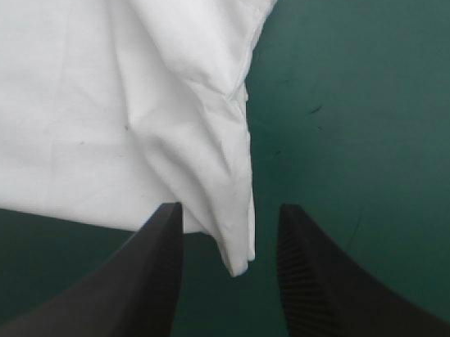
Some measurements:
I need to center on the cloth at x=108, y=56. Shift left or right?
Left.
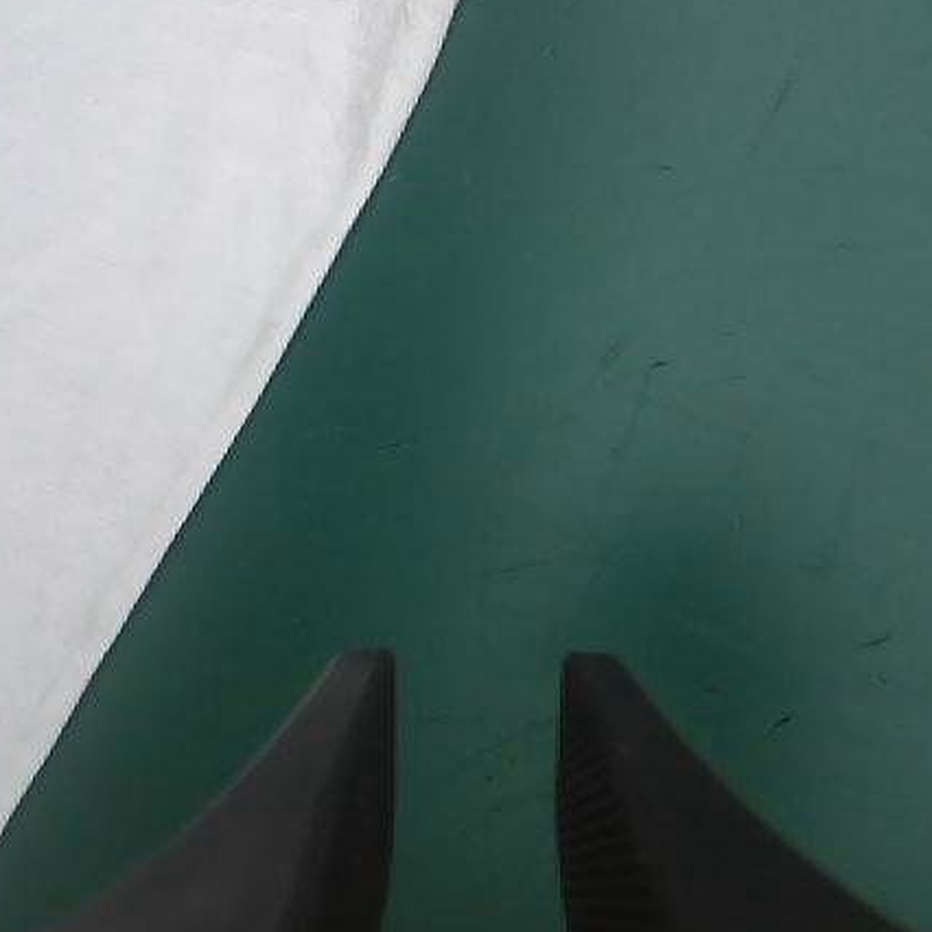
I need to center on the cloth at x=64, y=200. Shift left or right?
Left.
